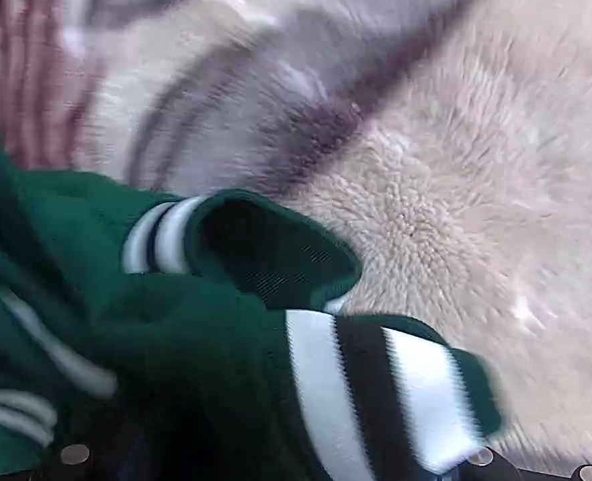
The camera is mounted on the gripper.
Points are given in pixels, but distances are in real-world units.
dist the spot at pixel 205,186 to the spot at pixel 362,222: 5.7 centimetres
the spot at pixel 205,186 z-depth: 13.8 centimetres
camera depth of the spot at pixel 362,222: 11.3 centimetres
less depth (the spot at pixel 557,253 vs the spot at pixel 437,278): the spot at pixel 557,253
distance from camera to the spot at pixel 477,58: 8.4 centimetres
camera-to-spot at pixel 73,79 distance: 16.8 centimetres
